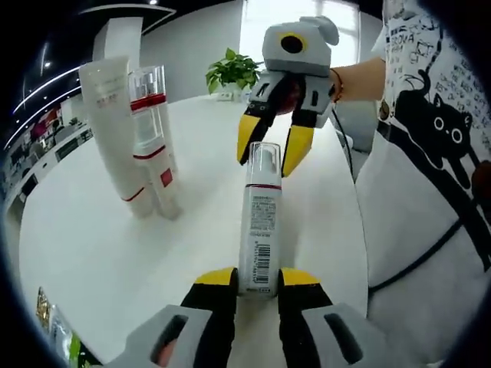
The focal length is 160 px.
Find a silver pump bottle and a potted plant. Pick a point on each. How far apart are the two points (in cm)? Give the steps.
Silver pump bottle: at (258, 230), depth ≈ 10.9 cm
Potted plant: at (230, 73), depth ≈ 82.2 cm
Gap across the image ≈ 80.9 cm
Depth gap = 82.2 - 10.9 = 71.3 cm
Total distance = √(gap across the image² + depth gap²) = √(80.9² + 71.3²) = 107.8 cm
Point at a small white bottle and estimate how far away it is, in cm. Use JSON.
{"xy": [165, 184], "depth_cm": 15.1}
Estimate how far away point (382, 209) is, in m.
0.13
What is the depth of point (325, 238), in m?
0.16
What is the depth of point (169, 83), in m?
2.07
